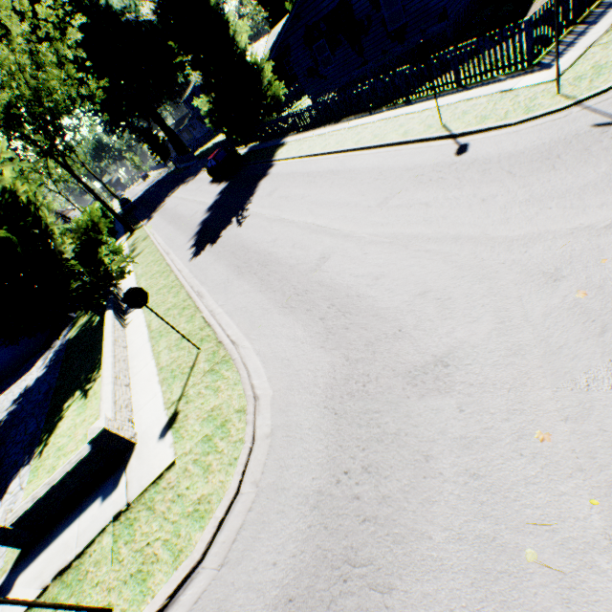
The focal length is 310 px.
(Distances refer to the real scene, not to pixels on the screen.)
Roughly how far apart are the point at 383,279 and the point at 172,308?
26.5ft

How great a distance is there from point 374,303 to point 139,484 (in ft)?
19.0

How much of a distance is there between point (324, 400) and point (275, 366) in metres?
1.54

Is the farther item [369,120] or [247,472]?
[369,120]

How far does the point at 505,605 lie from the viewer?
2.69 meters

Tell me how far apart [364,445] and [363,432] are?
175 millimetres

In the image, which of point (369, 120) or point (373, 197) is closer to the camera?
point (373, 197)

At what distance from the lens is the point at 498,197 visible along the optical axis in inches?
248

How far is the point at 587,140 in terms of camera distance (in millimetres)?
6082

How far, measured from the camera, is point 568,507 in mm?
2891

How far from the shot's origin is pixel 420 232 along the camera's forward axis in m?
6.84

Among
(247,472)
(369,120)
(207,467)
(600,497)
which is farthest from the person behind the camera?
(369,120)

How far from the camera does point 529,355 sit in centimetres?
396

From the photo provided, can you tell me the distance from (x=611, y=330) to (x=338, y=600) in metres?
4.42

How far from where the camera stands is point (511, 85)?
923 cm

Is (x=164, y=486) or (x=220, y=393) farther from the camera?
(x=220, y=393)

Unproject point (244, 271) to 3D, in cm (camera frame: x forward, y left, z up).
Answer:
(1040, 210, 119)

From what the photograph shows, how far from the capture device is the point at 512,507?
3088 mm

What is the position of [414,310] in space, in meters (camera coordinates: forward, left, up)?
(5.44, -1.93, -0.08)

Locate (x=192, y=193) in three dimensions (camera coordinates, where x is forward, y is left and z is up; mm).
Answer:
(27484, 10178, 10092)

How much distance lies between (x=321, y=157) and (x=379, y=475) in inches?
561

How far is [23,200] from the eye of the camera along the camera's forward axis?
1228cm

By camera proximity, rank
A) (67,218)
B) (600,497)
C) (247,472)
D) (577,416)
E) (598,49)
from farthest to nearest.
(67,218) → (598,49) → (247,472) → (577,416) → (600,497)
